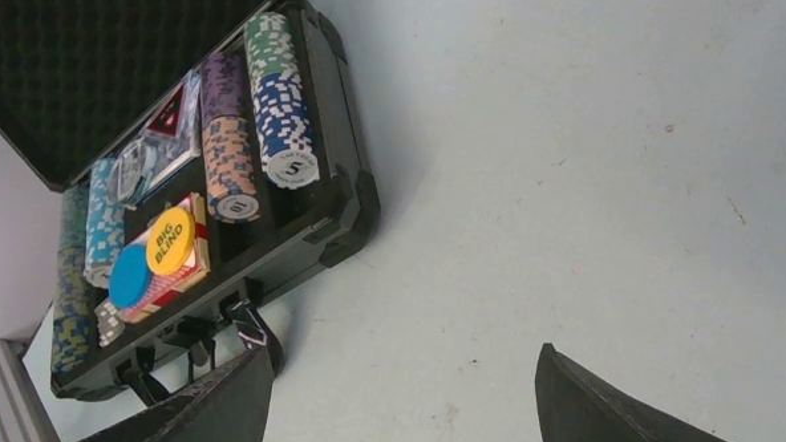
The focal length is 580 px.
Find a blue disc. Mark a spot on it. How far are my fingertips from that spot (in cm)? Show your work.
Where the fingertips would meet: at (400, 361), depth: about 14.9 cm
Blue disc: at (130, 279), depth: about 42.9 cm
Forward = object depth - fingertip depth = 42.9 - 14.9 = 28.0 cm
Right of the fingertips: about -20.6 cm
Down from the fingertips: about -3.0 cm
Distance = sqrt(forward^2 + right^2 + down^2) = sqrt(28.0^2 + (-20.6)^2 + (-3.0)^2) = 34.9 cm
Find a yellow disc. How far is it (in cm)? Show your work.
Pixel: (173, 230)
Edge pixels: (164, 274), (178, 207)
Span in the image = sqrt((178 - 164)^2 + (274 - 207)^2) = 68 px
Real span: about 5.0 cm
Depth = focal length * real span / span in the image = 580 * 5.0 / 68 = 42.6 cm
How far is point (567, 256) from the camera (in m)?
0.306
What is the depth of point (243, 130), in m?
0.410
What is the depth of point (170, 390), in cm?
44.8
